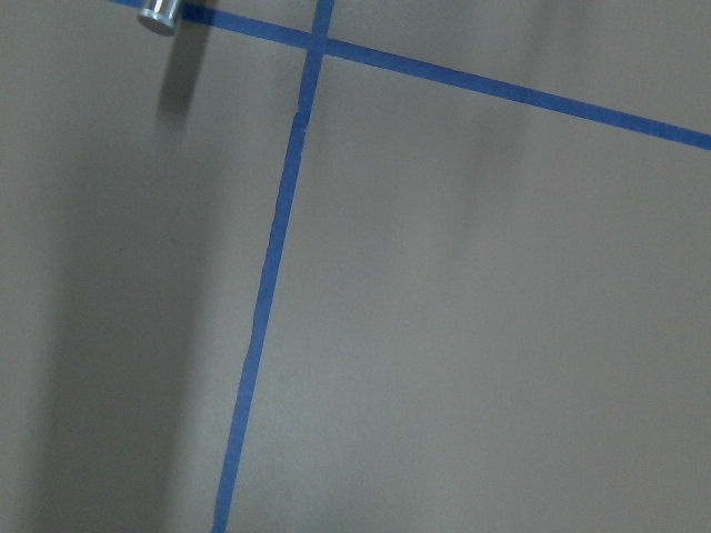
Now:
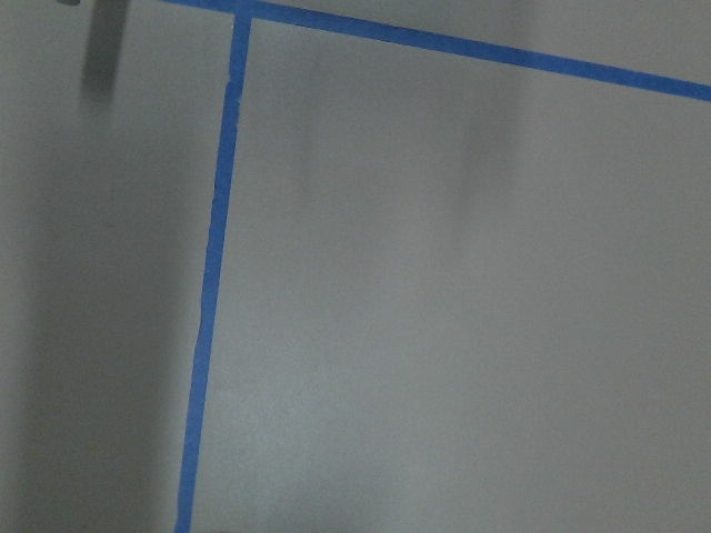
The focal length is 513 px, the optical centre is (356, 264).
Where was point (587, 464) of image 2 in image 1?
[606, 497]
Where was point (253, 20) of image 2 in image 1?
[324, 56]
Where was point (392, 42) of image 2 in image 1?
[452, 85]
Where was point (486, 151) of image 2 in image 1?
[531, 192]
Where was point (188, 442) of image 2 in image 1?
[230, 451]
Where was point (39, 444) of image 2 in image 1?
[88, 445]
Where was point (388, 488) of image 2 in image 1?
[416, 508]
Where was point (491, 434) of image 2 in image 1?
[518, 462]
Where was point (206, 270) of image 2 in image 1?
[260, 288]
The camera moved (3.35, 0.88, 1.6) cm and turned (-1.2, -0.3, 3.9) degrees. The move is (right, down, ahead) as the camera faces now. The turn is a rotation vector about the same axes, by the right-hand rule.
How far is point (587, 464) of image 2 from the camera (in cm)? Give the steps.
In image 1: (606, 497)
Lens distortion: small
With the camera's turn undone = (606, 497) rotated by (1.2, 0.3, -3.9) degrees = (622, 467)
Parallax in x = 622 - 587 = 35 px
Pixels from centre = 622 - 356 = 266 px
Depth = (focal length * move right - pixels from centre * move ahead) / parallax = (513 * 3.35 - 266 * 1.6) / 35 = (1718.55 - 425.6) / 35 = 1292.95 / 35 = 36.9 cm
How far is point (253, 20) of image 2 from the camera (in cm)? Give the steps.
In image 1: (324, 56)
Lens distortion: small
With the camera's turn undone = (324, 56) rotated by (1.2, 0.3, -3.9) degrees = (312, 46)
Parallax in x = 312 - 253 = 59 px
Pixels from centre = 312 - 356 = -44 px
Depth = (focal length * move right - pixels from centre * move ahead) / parallax = (513 * 3.35 - (-44) * 1.6) / 59 = (1718.55 - (-70.4)) / 59 = 1788.95 / 59 = 30.3 cm
